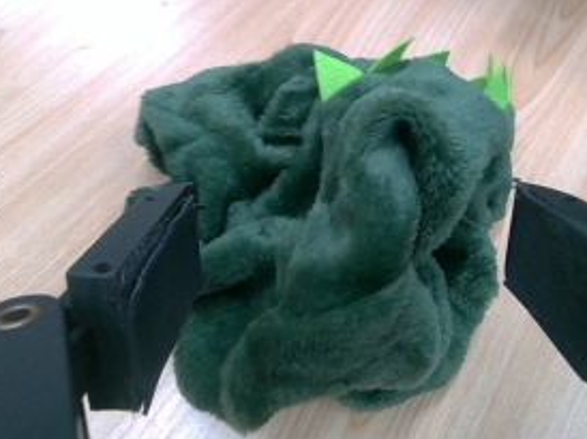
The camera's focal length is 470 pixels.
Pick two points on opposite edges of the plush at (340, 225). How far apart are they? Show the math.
Physical size ≈ 14.2 cm
Opposite edges: (310, 45), (372, 408)
Apparent size = √((372 - 310)² + (408 - 45)²) = 368 px
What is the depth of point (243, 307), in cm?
16.0
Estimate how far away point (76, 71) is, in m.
0.259
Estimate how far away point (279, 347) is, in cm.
12.3
